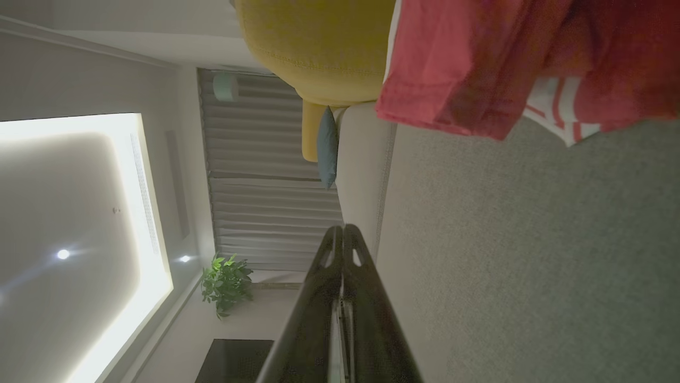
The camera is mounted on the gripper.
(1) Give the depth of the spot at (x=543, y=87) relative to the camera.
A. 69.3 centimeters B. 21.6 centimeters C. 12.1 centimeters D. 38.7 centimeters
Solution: C
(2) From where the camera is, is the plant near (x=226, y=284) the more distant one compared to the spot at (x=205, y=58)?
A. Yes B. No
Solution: A
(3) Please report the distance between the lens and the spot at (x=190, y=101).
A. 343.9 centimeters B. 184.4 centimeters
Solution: A
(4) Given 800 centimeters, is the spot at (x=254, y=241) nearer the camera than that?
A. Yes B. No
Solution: A
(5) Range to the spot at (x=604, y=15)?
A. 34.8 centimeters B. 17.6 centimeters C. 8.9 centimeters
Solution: C
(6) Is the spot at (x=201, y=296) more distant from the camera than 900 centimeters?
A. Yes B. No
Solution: B
